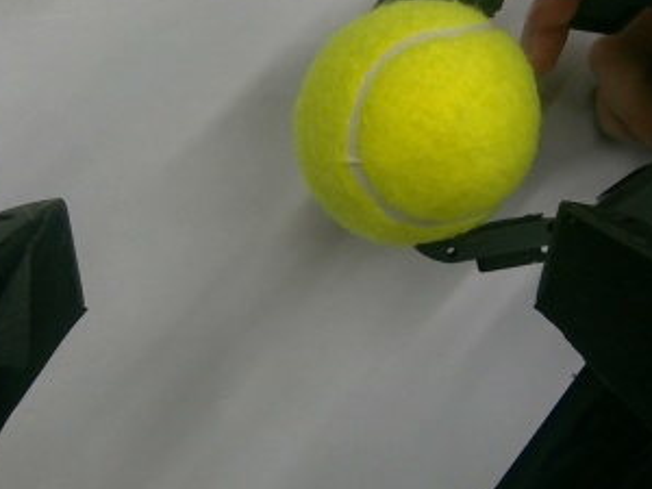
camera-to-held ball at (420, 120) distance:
11 centimeters.
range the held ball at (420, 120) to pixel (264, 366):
12 centimeters.
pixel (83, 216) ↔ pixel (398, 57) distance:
13 centimeters.
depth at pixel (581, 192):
22 centimeters.
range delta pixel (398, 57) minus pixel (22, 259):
4 centimeters.
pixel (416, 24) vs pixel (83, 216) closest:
Pixel (416, 24).
